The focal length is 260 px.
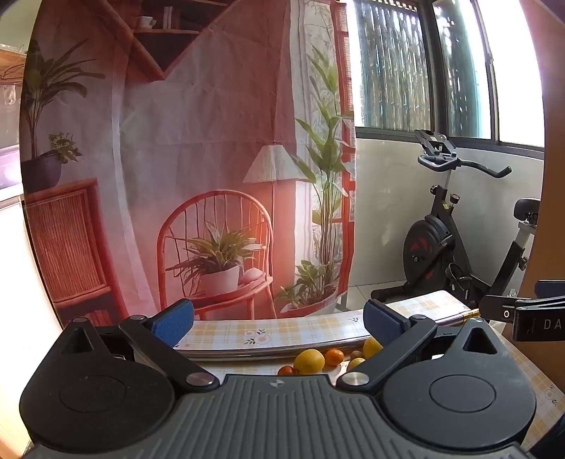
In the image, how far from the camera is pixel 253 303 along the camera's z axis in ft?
3.028

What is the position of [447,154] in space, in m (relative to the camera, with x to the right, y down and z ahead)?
(0.881, -0.439, 1.102)

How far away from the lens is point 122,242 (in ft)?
1.959

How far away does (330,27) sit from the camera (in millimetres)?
846

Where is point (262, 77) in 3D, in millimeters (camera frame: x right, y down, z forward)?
(-45, -518, 726)

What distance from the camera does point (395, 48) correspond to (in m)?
1.373

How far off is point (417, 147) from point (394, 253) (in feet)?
2.381

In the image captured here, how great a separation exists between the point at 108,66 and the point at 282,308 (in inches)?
40.46

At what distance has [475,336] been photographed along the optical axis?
2.93 inches

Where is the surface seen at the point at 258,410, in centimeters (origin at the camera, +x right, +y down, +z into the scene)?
(-0.4, 3.8, 5.0)

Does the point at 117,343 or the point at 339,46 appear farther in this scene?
the point at 339,46

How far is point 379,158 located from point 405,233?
1.754 ft

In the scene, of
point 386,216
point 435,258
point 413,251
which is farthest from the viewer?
point 386,216

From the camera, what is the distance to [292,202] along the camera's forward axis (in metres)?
0.936

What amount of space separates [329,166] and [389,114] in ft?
3.117

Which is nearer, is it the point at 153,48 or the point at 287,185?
the point at 153,48

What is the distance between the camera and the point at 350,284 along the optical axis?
1707 mm

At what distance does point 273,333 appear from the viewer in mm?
615

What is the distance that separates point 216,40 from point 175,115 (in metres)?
0.271

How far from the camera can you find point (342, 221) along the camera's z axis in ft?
3.755

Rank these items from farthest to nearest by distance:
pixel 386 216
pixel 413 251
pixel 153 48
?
pixel 386 216 > pixel 413 251 > pixel 153 48

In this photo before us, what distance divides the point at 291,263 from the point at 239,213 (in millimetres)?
325

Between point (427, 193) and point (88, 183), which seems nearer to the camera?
point (88, 183)
